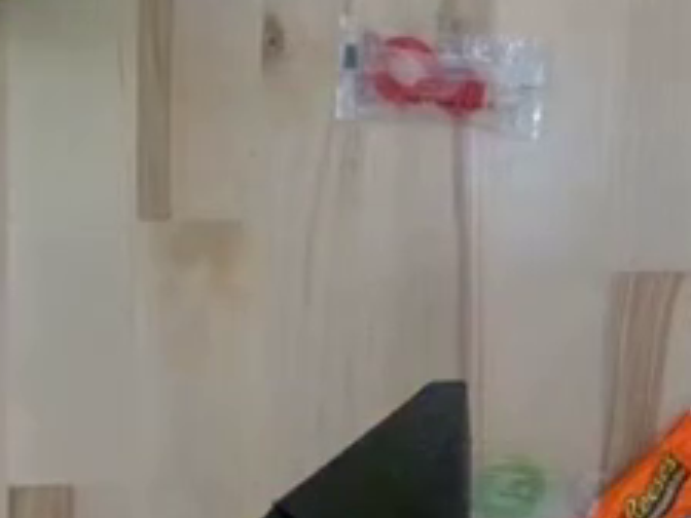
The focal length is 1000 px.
Compute the depth of the surface at (479, 57) in camera coordinates. I need it in cm. Round it. Return JSON.
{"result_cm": 38}
What's the straight distance from the surface at (411, 183) over to the surface at (87, 177) (cm)? Round it. Return JSON.
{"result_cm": 12}
If I drew a straight line from the surface at (371, 32) to the surface at (72, 109), how long would it be (cm)? Round it. Return JSON.
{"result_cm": 11}
Find the depth of the surface at (371, 32). I need it in cm. Round it. Return JSON.
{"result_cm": 38}
Need depth of the surface at (411, 183) from the camera. I need it in cm. Round it. Return JSON.
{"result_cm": 38}
